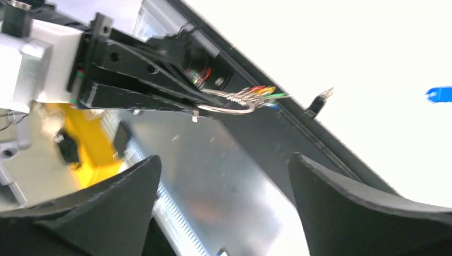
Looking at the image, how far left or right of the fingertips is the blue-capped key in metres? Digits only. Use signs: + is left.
-0.291

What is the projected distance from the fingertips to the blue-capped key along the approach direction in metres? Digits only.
0.154

